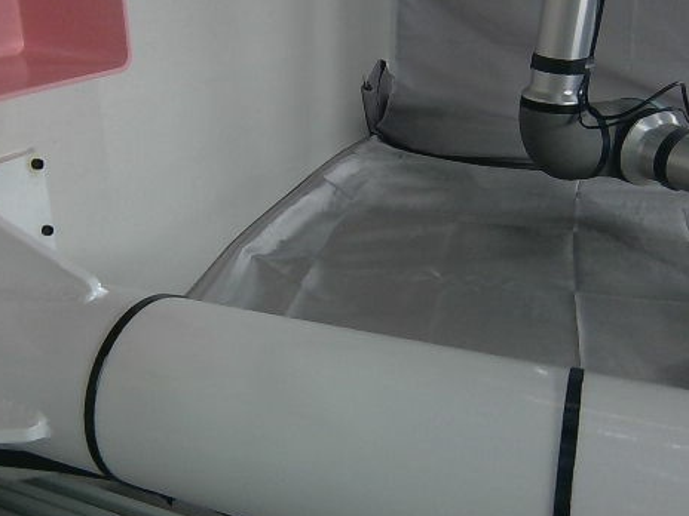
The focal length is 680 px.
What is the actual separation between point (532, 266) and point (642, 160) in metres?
0.221

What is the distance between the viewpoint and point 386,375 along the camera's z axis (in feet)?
1.229

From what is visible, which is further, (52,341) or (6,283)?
(6,283)

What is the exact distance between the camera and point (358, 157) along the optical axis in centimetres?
136.3

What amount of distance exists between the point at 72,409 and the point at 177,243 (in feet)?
1.412

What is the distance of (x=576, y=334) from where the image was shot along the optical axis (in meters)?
0.888

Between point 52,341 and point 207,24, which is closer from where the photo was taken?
point 52,341

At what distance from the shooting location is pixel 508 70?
147.1 centimetres

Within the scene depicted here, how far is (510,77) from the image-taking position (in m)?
1.475

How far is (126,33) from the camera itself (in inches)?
20.60

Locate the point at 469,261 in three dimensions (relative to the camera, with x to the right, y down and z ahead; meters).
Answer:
(0.191, 0.005, 1.056)

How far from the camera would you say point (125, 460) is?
0.411 metres

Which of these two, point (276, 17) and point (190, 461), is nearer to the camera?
point (190, 461)

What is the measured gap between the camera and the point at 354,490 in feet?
1.172

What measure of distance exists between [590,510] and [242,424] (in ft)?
0.587

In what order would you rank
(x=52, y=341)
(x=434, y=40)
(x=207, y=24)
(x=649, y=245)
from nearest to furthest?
(x=52, y=341) < (x=207, y=24) < (x=649, y=245) < (x=434, y=40)

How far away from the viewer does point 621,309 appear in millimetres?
939

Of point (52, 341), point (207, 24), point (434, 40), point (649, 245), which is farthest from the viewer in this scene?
point (434, 40)

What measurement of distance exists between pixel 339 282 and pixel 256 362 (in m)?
0.593

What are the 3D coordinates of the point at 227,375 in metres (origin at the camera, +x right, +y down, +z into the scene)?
(-0.066, 0.067, 0.391)

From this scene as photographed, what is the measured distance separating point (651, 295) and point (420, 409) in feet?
2.376

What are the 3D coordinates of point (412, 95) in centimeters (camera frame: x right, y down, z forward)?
(15.5, -37.3, 156.4)

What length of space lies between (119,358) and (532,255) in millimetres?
797
